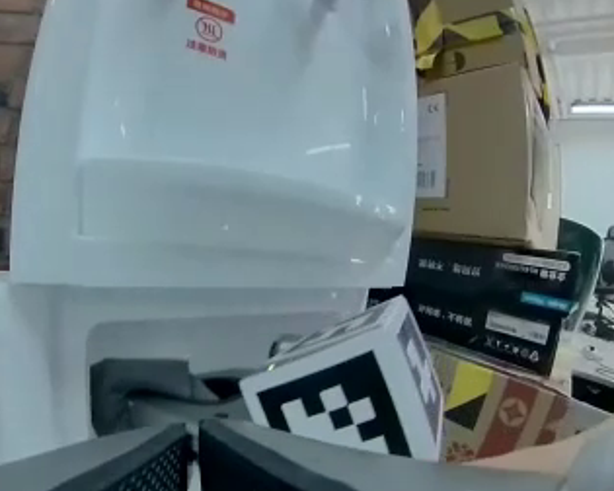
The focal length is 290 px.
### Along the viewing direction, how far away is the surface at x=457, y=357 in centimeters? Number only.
41.2

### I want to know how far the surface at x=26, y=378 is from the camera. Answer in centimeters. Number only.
9.2

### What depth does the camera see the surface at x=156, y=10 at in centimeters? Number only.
13.6

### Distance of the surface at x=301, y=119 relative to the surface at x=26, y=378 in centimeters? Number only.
24.3

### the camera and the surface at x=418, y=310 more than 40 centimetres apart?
Yes.

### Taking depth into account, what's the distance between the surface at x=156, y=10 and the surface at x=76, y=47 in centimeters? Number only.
7.0

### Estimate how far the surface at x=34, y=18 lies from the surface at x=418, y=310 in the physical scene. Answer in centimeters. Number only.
84.4

